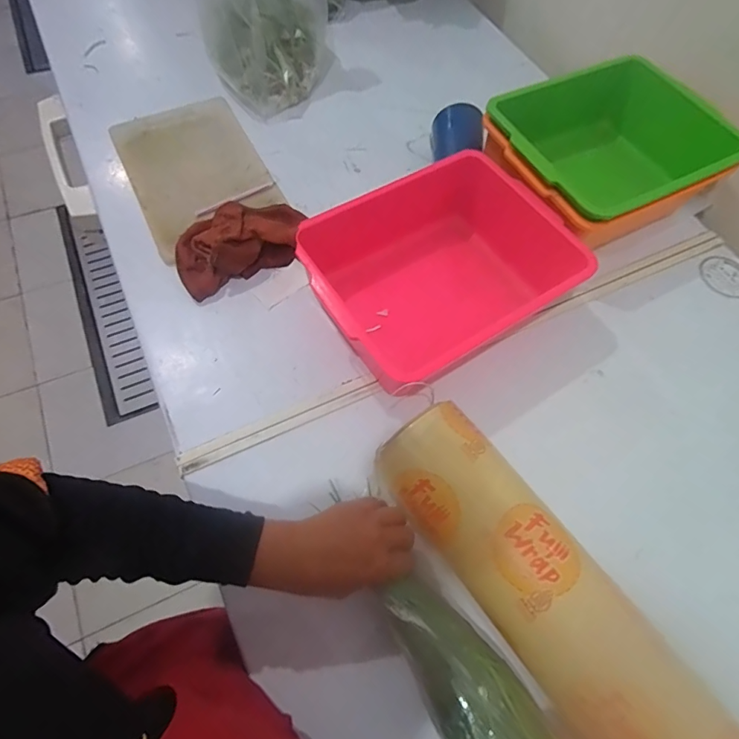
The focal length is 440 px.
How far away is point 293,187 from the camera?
65.0 centimetres

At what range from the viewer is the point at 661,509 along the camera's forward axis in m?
0.54

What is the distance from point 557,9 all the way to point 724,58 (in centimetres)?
30.6

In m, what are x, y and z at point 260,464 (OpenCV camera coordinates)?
(-0.122, 0.107, 0.490)

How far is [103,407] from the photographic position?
1379 mm

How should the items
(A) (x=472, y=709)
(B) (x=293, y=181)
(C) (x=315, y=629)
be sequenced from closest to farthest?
(A) (x=472, y=709), (C) (x=315, y=629), (B) (x=293, y=181)

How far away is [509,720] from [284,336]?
0.44 meters

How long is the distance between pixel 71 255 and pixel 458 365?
1.68m

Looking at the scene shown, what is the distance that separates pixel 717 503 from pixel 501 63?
0.83 metres

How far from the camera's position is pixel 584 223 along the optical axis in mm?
544

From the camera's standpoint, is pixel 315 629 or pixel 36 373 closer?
pixel 315 629

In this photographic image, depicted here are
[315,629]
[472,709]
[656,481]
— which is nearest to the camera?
[472,709]

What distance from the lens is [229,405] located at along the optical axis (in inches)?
20.09

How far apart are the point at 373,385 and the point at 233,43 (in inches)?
22.20

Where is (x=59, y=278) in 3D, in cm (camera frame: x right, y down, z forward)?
(-112.1, -32.8, 155.9)

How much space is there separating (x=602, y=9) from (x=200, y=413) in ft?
3.32

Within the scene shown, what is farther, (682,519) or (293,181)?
(293,181)

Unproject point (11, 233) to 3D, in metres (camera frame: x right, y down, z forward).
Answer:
(-1.317, -0.500, 1.578)

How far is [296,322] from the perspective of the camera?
56.7cm

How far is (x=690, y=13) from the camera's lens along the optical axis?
0.79 meters

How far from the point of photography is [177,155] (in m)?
0.64

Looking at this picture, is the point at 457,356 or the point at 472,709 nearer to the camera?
the point at 472,709

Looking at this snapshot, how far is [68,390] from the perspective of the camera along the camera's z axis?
4.551ft
